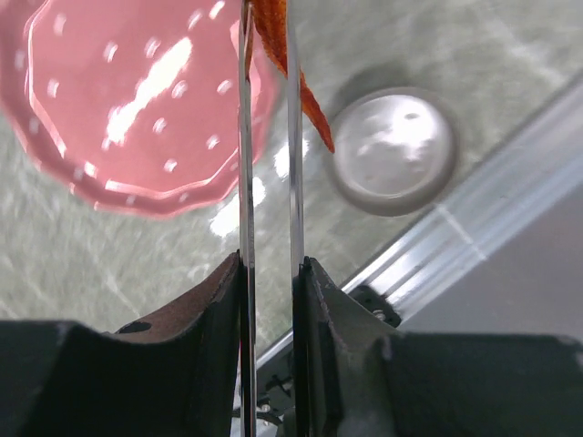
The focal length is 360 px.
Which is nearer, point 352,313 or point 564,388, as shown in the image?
point 564,388

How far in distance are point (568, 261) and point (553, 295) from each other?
46 mm

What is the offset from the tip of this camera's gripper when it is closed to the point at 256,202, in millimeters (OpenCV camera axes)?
(-25, -34, 177)

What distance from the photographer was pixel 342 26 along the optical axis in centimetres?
27.5

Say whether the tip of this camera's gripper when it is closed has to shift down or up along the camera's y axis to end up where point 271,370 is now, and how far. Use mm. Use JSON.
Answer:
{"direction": "down", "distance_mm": 151}

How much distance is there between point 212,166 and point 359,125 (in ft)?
0.426

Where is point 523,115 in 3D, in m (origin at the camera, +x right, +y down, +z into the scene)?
(0.211, -0.096, 0.320)

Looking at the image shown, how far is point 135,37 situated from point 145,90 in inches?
1.42

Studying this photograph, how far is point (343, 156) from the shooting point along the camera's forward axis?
1.037 feet

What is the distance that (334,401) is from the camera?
0.192 feet

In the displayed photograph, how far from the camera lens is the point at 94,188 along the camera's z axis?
0.289 metres

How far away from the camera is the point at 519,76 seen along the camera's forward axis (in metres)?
0.306

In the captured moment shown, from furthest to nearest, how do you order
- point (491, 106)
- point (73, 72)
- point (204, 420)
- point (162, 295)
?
1. point (162, 295)
2. point (491, 106)
3. point (73, 72)
4. point (204, 420)

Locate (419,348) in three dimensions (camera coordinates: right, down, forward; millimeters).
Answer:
(12, 12, 33)

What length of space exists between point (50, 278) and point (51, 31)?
216mm

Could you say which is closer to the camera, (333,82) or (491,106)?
(333,82)

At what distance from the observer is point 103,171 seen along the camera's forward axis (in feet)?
0.953

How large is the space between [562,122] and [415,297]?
0.219m

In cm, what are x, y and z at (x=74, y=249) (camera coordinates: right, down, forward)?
(-19.9, 2.7, 32.6)

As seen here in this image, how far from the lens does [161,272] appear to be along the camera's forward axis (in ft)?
1.136

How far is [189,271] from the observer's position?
1.146ft

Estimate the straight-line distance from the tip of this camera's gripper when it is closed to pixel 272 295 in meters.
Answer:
0.231

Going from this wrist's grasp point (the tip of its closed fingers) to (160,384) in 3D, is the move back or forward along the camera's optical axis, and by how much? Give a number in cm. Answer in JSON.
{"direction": "back", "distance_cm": 9.6}

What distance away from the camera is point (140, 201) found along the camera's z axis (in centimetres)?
29.8

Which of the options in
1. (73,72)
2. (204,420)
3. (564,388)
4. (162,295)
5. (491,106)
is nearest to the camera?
(564,388)

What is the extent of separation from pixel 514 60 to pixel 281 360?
0.367 m

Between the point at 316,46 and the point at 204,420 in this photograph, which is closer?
the point at 204,420
